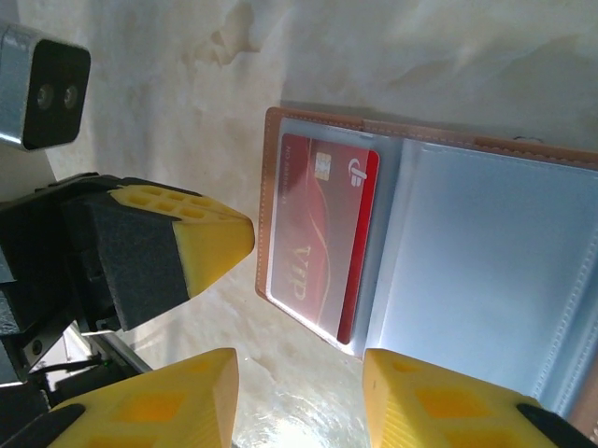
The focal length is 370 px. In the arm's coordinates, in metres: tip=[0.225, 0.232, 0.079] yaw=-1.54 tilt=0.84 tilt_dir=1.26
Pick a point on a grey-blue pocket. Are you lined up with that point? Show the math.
Grey-blue pocket: at (486, 243)
Where the gripper would land if it went straight down: (419, 301)
Error right in the image ~ 0.021 m
Error up in the image ~ 0.025 m
Image right, in the arm's axes = (cos(yaw), sin(yaw)) = (cos(-1.54), sin(-1.54)) = (0.031, -1.000)
Image up, in the arm's axes = (-sin(yaw), cos(yaw)) = (1.000, 0.031)
Move = error right * image right + error up * image up = 0.021 * (0.031, -1.000) + 0.025 * (1.000, 0.031) = (0.026, -0.020) m
Target = tip + move = (0.225, 0.232) + (0.026, -0.020) = (0.251, 0.212) m
Distance to move = sqrt(0.026**2 + (-0.020)**2) = 0.033 m
Lined up (within 0.02 m)? 0.033 >= 0.02, so no
